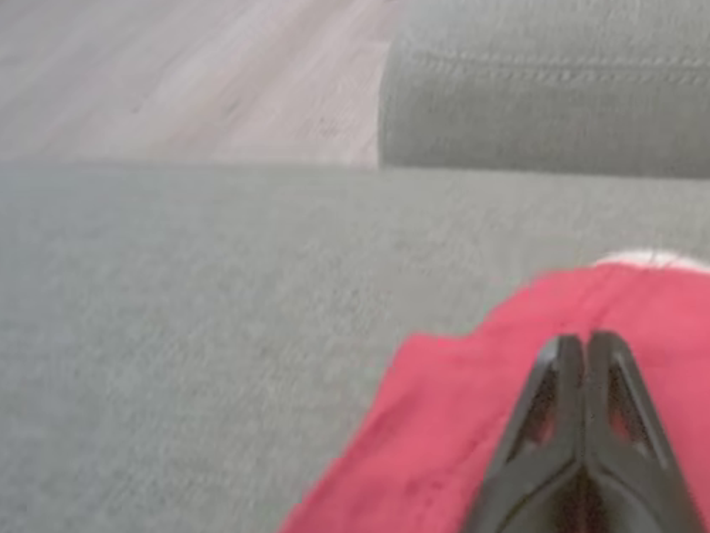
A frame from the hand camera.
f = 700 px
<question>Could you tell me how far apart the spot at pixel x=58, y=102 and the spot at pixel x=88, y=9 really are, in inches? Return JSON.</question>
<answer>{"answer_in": 14.8}</answer>
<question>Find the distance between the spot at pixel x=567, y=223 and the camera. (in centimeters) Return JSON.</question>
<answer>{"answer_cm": 19.2}</answer>
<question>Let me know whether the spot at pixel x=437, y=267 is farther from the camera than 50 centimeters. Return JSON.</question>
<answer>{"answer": false}</answer>
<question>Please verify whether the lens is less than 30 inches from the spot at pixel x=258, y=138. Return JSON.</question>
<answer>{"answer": false}</answer>
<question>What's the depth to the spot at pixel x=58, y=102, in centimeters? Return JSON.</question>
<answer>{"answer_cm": 130.6}</answer>
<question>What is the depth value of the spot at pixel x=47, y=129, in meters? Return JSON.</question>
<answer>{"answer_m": 1.246}</answer>
